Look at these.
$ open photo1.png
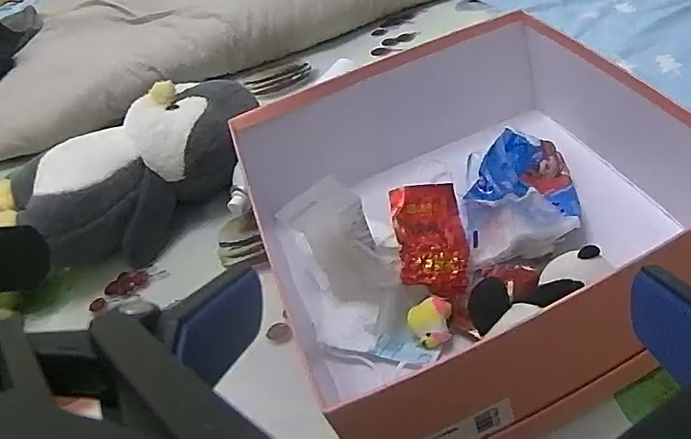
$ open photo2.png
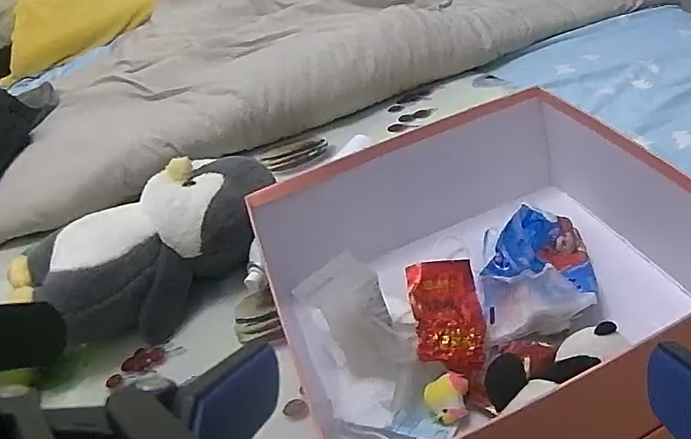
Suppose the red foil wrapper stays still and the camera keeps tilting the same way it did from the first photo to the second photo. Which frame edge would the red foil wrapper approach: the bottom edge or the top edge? The bottom edge
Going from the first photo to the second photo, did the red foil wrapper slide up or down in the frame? Down
